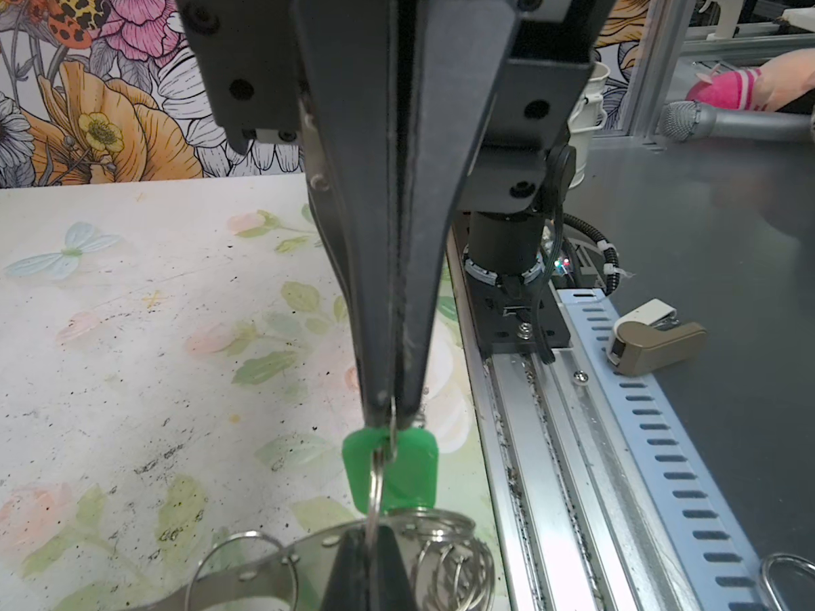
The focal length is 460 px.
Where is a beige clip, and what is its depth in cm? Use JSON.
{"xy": [645, 347], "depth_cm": 31.9}
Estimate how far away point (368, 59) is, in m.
0.094
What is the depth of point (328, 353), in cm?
37.5
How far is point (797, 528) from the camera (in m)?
0.252
